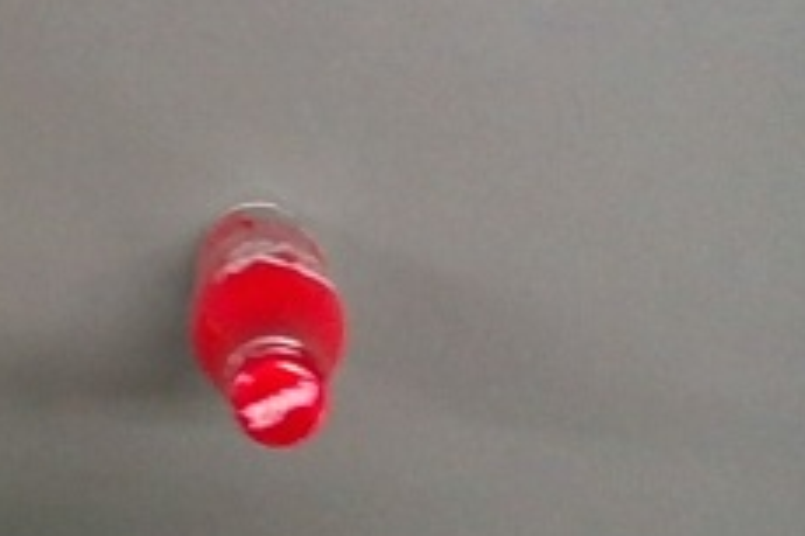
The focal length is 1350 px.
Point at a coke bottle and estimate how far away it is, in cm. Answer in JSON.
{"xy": [267, 320], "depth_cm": 41.4}
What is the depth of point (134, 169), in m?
0.551
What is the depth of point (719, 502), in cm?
57.9
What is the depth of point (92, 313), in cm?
56.0
